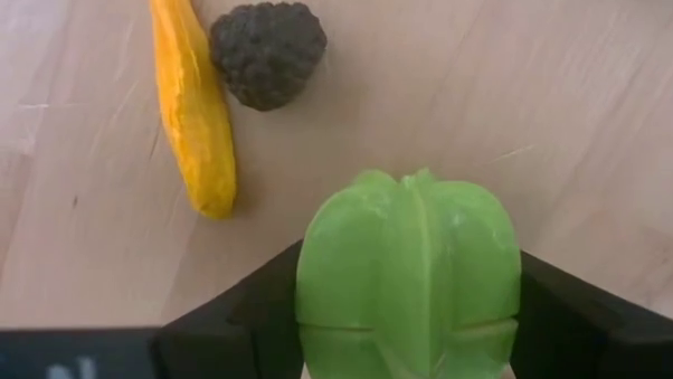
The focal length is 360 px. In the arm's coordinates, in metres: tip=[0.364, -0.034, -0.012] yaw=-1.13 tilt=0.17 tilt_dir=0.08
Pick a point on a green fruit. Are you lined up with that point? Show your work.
Green fruit: at (408, 280)
Going straight down, the gripper lands at: (391, 256)
Offset right in the image: about -0.002 m
Offset up in the image: about 0.008 m, ignoring height (the point only appears below the landing spot because of the viewpoint)
Image right, in the arm's axes = (cos(yaw), sin(yaw)) = (cos(-1.13), sin(-1.13)) = (0.427, -0.904)
Image up, in the arm's axes = (-sin(yaw), cos(yaw)) = (0.904, 0.427)
Move = offset right * image right + offset up * image up = -0.002 * (0.427, -0.904) + 0.008 * (0.904, 0.427) = (0.006, 0.005) m
New position = tip + move = (0.364, -0.034) + (0.006, 0.005) = (0.370, -0.029) m
Distance to move = sqrt(0.006^2 + 0.005^2) = 0.008 m
Lined up (within 0.02 m)? 0.008 < 0.02, so yes
